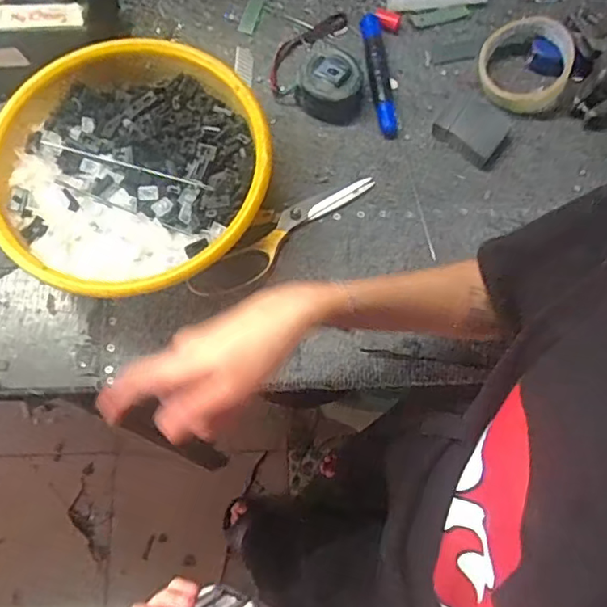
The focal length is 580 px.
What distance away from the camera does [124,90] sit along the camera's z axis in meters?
0.533

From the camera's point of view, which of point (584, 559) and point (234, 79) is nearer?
point (584, 559)

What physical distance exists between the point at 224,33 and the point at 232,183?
8.45 inches

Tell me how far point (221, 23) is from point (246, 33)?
28 mm

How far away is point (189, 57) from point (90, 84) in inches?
3.76

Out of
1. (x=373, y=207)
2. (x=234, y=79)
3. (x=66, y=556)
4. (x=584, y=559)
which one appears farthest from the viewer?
(x=66, y=556)

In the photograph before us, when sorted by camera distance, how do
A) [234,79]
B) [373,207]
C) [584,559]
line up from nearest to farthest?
[584,559]
[234,79]
[373,207]

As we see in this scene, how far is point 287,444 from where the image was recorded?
1434mm

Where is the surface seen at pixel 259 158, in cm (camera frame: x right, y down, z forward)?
(-3.6, -11.8, 46.9)

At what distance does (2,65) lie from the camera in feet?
1.759

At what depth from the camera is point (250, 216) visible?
46.4 cm

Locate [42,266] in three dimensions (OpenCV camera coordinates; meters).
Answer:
(-0.202, -0.029, 0.448)

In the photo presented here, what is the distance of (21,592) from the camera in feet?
4.370

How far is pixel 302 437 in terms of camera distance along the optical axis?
1.436 metres

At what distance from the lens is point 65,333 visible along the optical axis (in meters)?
0.515

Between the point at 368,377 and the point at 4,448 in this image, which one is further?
the point at 4,448

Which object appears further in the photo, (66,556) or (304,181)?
(66,556)

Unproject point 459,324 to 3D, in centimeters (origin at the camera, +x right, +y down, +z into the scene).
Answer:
(11.6, 1.6, 43.2)

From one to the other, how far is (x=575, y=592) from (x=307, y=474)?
1.185 metres

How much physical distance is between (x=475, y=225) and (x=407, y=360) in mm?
150

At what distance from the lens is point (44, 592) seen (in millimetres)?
1330

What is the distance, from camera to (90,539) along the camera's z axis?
1354 millimetres

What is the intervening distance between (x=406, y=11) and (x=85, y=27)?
32.7 centimetres
